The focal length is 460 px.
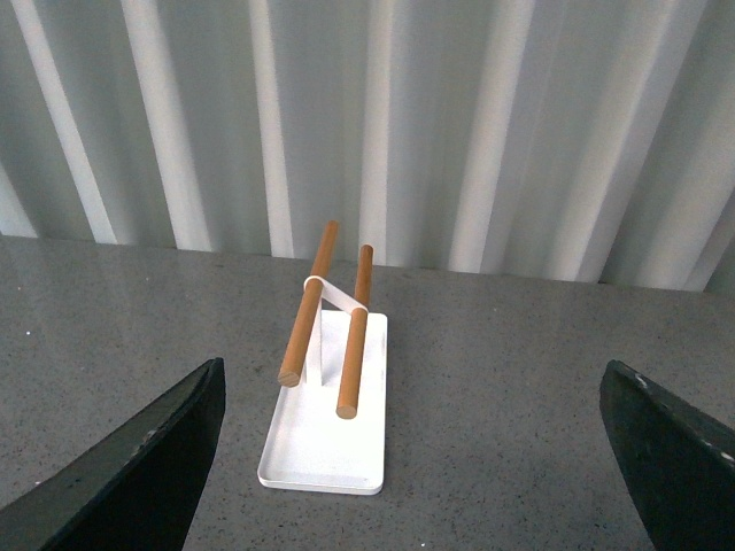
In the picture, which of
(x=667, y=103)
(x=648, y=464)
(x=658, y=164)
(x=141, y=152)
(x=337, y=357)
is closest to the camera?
(x=648, y=464)

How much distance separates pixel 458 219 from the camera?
67.5 cm

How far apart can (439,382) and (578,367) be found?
170mm

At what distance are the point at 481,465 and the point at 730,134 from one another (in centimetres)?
52.2

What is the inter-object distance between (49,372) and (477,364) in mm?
473

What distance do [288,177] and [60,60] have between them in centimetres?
31.9

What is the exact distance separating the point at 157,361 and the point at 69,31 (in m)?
0.43

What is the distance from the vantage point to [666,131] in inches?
23.35

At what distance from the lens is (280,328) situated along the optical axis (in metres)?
0.57

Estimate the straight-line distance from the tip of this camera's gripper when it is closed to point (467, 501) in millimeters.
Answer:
332

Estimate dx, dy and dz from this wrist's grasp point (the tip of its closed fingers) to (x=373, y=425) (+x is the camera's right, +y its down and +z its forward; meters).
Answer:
(-0.002, 0.117, 0.343)

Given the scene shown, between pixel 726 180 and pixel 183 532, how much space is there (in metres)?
0.74

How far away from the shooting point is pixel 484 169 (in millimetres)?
618

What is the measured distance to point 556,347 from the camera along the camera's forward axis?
56.1 cm

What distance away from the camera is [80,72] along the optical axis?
599 millimetres

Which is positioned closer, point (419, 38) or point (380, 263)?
point (419, 38)

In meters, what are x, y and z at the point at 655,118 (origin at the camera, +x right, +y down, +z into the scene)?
(0.360, -0.205, 0.568)

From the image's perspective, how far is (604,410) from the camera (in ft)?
0.33

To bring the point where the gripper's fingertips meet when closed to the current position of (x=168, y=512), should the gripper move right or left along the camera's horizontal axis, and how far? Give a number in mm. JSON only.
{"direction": "left", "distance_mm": 42}

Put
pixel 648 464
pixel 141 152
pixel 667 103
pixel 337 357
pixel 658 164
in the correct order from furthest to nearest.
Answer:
1. pixel 141 152
2. pixel 658 164
3. pixel 667 103
4. pixel 337 357
5. pixel 648 464

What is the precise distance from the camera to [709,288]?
28.11 inches

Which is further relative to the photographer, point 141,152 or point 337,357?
point 141,152

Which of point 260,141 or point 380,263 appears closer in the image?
point 260,141

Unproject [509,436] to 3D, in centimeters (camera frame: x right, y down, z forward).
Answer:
(13.7, 14.9, 44.1)

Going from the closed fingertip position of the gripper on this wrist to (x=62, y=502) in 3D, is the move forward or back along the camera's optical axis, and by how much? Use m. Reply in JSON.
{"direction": "back", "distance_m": 0.042}

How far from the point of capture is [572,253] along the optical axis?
0.69 meters

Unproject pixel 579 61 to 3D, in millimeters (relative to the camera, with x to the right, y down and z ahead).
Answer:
(262, -273, 560)
